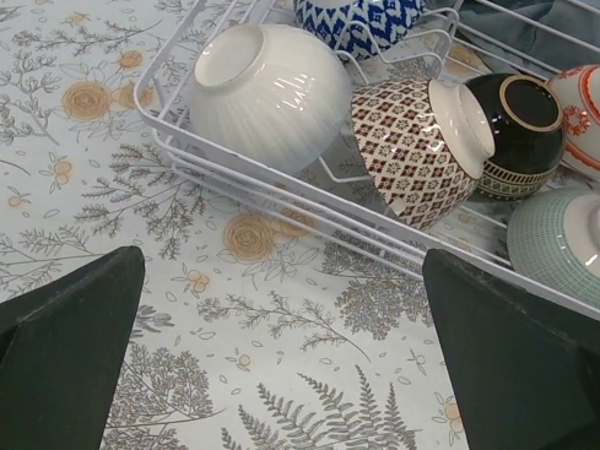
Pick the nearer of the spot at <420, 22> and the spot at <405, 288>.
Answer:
spot at <405, 288>
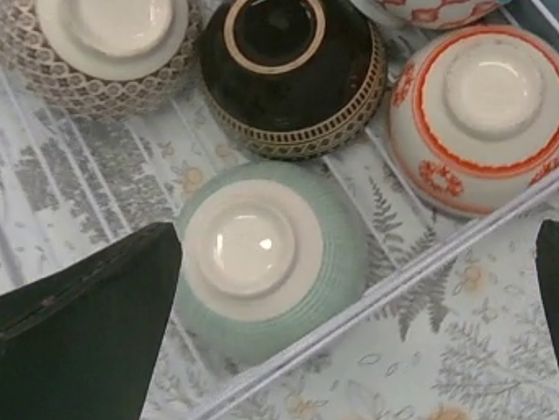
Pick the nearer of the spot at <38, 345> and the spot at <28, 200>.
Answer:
spot at <38, 345>
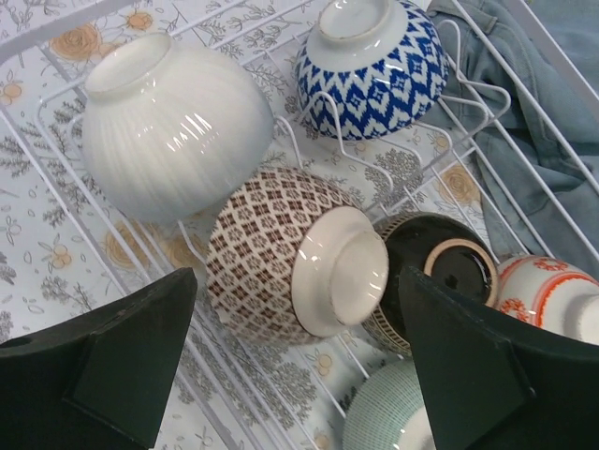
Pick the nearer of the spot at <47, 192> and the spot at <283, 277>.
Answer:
spot at <283, 277>
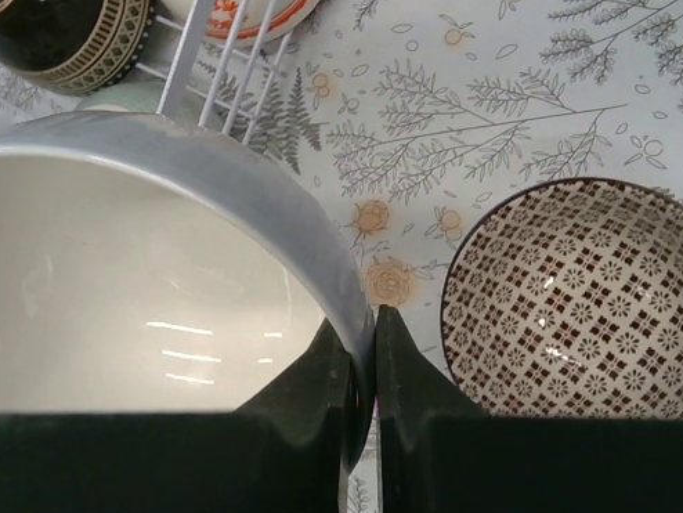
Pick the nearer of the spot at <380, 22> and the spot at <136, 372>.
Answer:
spot at <136, 372>
